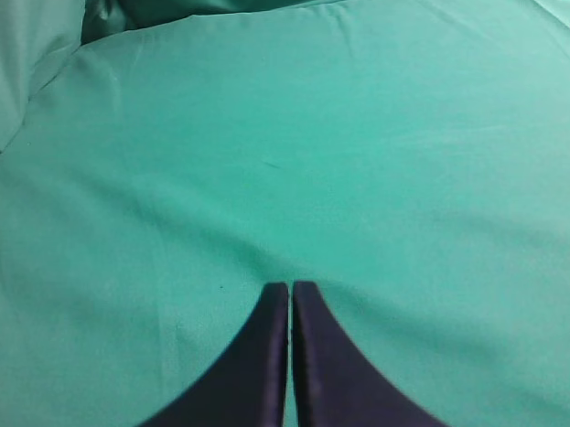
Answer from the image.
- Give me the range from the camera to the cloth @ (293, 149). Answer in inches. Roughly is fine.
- Around 14 in.
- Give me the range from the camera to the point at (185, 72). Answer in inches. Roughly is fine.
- Around 18 in.
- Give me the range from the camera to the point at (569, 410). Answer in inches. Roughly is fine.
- Around 9 in.
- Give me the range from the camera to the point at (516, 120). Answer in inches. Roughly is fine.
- Around 14 in.
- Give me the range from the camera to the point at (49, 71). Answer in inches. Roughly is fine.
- Around 18 in.
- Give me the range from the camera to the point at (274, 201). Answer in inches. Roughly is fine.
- Around 13 in.
